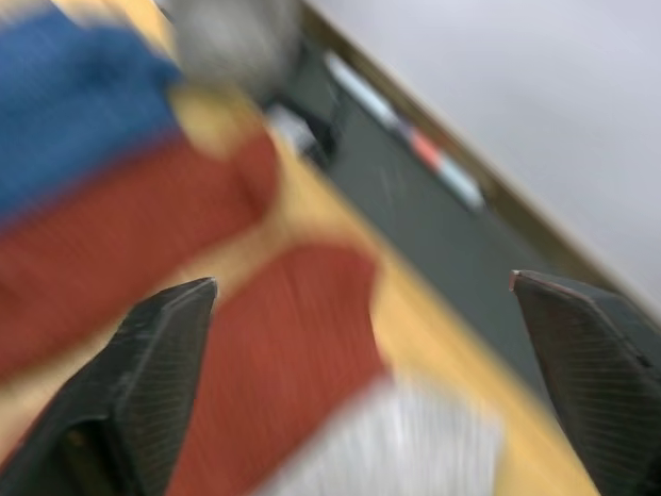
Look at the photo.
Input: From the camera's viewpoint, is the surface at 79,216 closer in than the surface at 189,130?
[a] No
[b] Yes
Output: b
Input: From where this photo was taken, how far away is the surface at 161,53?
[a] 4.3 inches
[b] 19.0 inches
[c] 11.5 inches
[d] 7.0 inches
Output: c
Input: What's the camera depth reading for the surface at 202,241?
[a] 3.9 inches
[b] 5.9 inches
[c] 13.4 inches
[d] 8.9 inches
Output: d
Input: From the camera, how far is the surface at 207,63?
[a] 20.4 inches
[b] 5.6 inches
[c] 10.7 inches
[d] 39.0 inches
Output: c
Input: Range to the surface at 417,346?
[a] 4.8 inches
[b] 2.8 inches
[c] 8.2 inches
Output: c
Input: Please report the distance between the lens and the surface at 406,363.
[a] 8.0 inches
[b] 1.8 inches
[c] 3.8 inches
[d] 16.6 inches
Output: a
